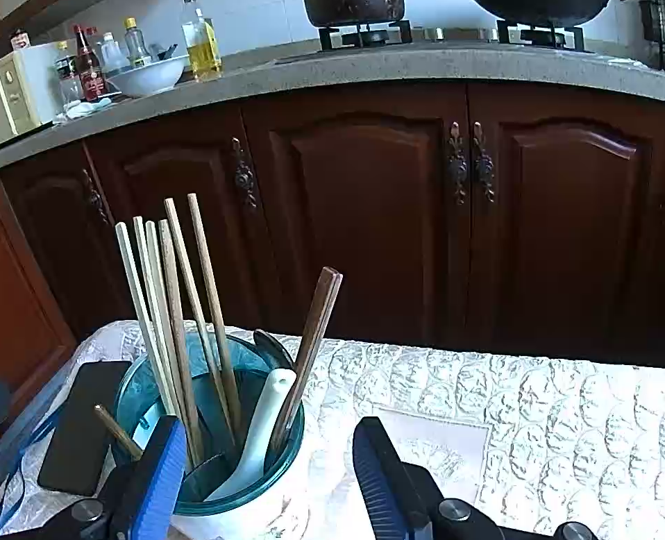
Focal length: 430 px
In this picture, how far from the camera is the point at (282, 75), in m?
0.669 m.
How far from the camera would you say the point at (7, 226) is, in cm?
96.6 cm.
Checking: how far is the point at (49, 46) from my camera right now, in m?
1.019 m.
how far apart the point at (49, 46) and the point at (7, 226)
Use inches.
24.1 in.
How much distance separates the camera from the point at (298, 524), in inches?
10.1 in.
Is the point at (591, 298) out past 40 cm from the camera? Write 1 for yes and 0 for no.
1
